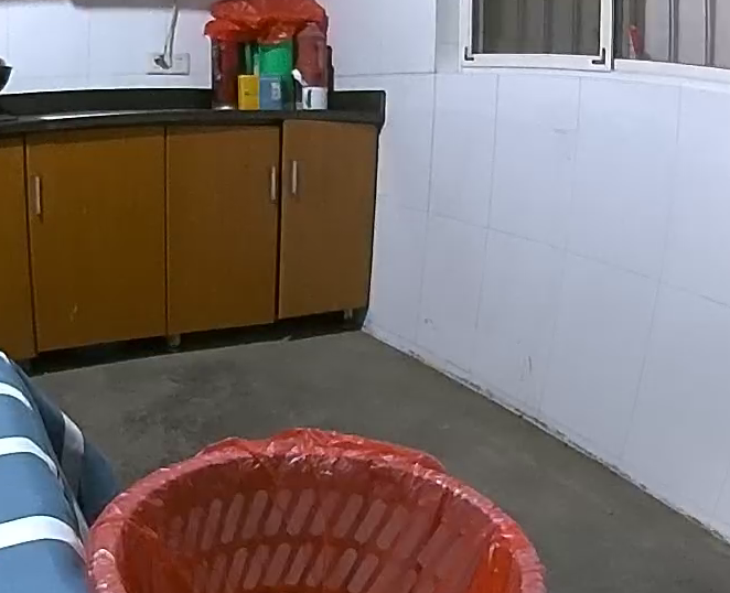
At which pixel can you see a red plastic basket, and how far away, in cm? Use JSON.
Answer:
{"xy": [312, 586], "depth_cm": 51.9}

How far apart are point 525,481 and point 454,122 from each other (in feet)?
3.56

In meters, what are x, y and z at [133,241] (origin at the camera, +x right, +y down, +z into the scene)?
(-0.675, -0.175, 1.935)

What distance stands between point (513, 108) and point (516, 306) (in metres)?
0.56

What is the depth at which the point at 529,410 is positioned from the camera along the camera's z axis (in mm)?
1861

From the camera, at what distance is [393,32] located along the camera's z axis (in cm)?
221.6

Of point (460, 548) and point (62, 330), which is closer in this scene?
point (460, 548)

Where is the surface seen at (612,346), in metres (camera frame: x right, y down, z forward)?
(0.622, 0.103, 1.621)

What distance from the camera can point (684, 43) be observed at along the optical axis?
5.199 ft

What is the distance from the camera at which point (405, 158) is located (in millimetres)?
2244

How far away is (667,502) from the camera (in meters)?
1.48

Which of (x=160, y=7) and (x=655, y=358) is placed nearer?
(x=655, y=358)

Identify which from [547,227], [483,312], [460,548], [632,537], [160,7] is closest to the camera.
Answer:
[460,548]

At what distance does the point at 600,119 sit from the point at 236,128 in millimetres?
1071

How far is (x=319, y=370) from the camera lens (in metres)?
2.08

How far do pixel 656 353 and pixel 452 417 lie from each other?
0.60 metres

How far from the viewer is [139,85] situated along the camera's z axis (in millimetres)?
2354

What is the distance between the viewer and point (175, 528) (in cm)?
43.8
